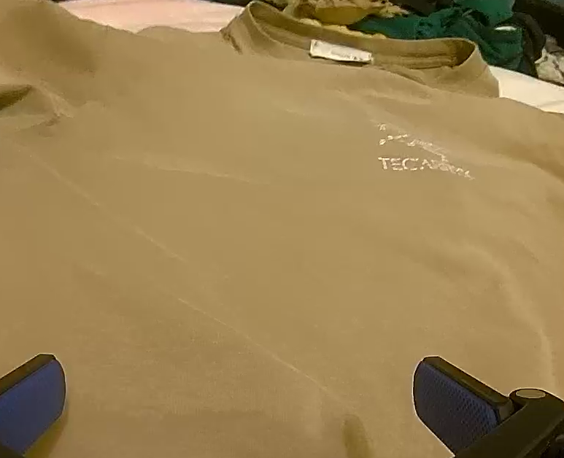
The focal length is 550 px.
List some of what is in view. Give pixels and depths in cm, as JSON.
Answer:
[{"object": "tan T-shirt", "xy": [236, 219], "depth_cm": 26.1}]

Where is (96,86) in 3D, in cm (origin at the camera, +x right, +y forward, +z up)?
(-11.5, 32.0, 9.0)

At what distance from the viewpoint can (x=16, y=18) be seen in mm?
324

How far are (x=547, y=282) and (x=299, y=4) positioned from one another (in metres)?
1.005

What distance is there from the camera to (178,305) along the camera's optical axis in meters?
0.217

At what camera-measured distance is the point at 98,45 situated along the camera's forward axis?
336mm

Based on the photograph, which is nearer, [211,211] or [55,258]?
[55,258]

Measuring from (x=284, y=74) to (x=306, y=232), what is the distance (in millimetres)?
168

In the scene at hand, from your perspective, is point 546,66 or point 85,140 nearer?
point 85,140

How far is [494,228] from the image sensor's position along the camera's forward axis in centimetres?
29.1

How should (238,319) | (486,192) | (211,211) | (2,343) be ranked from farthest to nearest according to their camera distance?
1. (486,192)
2. (211,211)
3. (238,319)
4. (2,343)

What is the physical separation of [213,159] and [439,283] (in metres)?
0.135

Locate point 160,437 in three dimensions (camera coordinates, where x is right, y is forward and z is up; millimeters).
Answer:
(-40, 172, -71)

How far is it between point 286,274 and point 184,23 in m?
0.292

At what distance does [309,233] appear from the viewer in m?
0.262

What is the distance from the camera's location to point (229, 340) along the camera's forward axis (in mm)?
209

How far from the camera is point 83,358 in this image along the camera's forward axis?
0.187m

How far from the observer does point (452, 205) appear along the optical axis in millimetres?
301
